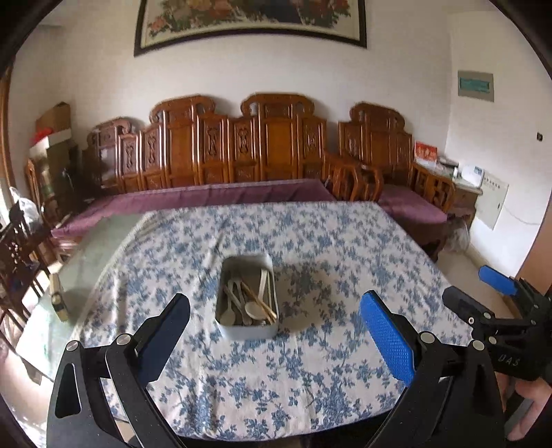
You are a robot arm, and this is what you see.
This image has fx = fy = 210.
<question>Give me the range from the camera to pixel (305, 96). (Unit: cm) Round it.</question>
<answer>The camera is 130 cm from pixel (305, 96).</answer>
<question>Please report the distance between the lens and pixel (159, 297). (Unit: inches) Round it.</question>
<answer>About 18 in from the camera.</answer>
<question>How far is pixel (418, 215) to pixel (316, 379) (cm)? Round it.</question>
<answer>Roughly 116 cm in a straight line.</answer>
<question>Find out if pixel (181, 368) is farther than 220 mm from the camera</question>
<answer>Yep.</answer>
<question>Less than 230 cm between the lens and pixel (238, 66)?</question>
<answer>Yep.</answer>
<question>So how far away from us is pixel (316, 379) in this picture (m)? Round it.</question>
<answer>Roughly 0.31 m.</answer>
